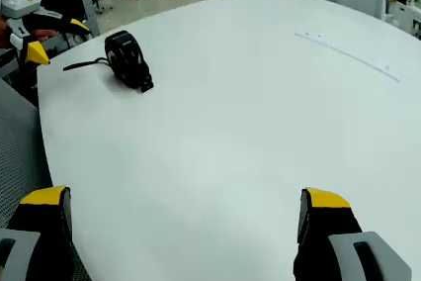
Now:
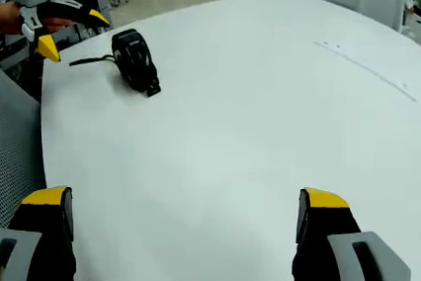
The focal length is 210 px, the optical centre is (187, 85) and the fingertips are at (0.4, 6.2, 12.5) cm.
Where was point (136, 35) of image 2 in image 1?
[128, 36]
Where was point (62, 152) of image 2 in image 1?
[62, 154]
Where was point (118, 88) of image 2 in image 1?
[112, 87]
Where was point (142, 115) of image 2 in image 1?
[138, 114]
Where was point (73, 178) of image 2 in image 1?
[73, 178]
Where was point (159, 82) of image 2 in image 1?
[151, 79]
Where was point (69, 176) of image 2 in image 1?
[69, 176]
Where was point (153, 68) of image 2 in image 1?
[145, 66]
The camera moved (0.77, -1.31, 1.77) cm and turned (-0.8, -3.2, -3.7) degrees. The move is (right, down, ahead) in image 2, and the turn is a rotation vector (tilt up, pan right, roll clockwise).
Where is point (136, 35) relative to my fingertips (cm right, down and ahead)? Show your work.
In image 1: (128, 36)
Lens distortion: small
With the camera's turn undone = (128, 36) rotated by (0.8, 3.2, 3.7) degrees = (144, 30)
Shift in x = 144 − 136 = 8 px, too small to triangulate
Estimated depth ≈ 33.0 cm
Right of the camera ≈ -8.3 cm
Down from the camera ≈ -8.3 cm
From the fingertips = (right, down, depth) − fingertips = (-8.3, -8.3, 33.0) − (0.4, 6.2, 12.5) = (-8.7, -14.5, 20.5) cm
Between the fingers? no
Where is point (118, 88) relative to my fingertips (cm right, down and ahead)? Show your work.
In image 1: (112, 87)
Lens distortion: small
With the camera's turn undone = (112, 87) rotated by (0.8, 3.2, 3.7) degrees = (125, 80)
Shift in y = 80 − 88 = -8 px, too small to triangulate
Estimated depth ≈ 34.7 cm
Right of the camera ≈ -11.9 cm
Down from the camera ≈ 0.5 cm
From the fingertips = (right, down, depth) − fingertips = (-11.9, 0.5, 34.7) − (0.4, 6.2, 12.5) = (-12.3, -5.7, 22.2) cm
Between the fingers? no
